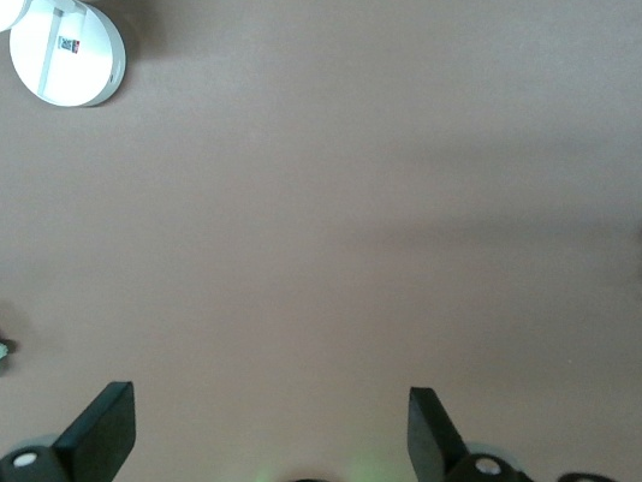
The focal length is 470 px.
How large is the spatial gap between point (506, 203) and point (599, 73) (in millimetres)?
177

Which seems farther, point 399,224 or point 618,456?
point 618,456

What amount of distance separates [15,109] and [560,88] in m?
0.657

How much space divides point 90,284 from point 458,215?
495 millimetres

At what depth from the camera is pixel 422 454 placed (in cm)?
13.7

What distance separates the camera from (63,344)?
2.119 feet

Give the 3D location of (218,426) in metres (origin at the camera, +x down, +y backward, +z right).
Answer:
(0.274, -0.683, -0.152)

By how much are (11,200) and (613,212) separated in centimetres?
76.9

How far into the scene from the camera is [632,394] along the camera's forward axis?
2.187 feet

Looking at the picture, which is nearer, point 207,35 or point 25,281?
point 207,35

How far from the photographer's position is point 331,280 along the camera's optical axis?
0.618m

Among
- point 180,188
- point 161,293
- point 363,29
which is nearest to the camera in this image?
point 363,29

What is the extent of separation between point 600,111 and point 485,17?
0.582ft

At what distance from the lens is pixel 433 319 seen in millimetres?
633

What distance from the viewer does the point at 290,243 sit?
603mm

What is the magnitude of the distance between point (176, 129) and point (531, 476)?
71.0 cm

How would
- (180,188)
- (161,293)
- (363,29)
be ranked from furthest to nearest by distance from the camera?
(161,293) > (180,188) > (363,29)

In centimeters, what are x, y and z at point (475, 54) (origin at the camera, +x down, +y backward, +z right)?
(-21.4, -53.9, 17.7)

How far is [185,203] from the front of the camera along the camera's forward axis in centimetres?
58.9

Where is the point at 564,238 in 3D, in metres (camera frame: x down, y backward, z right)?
(-0.003, -0.602, 0.309)

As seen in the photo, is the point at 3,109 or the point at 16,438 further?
the point at 16,438

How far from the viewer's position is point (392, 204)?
1.933ft

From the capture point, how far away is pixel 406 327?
0.637m
